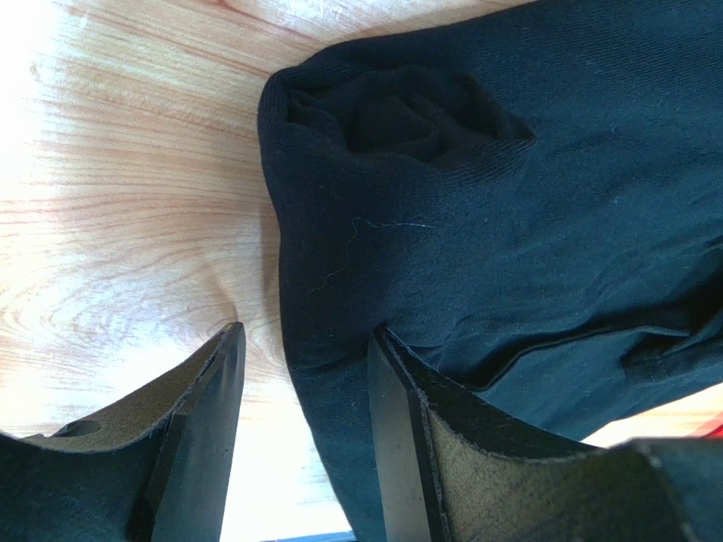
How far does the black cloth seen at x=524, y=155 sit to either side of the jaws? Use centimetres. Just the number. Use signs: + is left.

-5.3

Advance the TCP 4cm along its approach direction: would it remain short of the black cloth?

No

